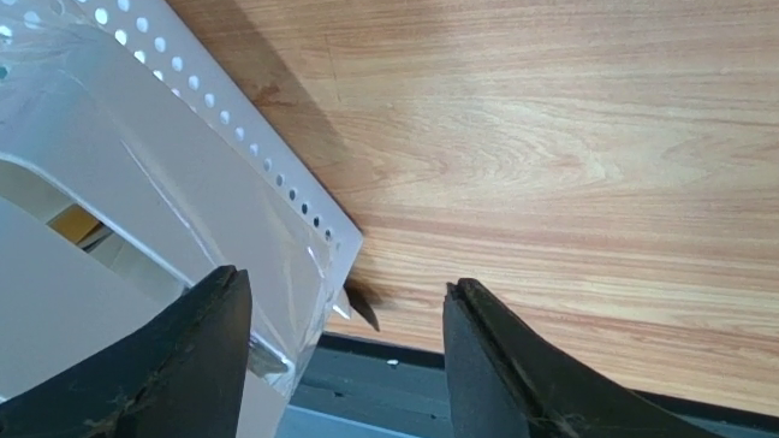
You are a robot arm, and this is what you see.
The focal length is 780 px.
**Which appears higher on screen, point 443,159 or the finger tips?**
Point 443,159

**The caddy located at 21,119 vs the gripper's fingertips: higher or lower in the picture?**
Higher

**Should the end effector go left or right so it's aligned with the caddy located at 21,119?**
Left

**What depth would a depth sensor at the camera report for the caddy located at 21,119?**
20.0 centimetres

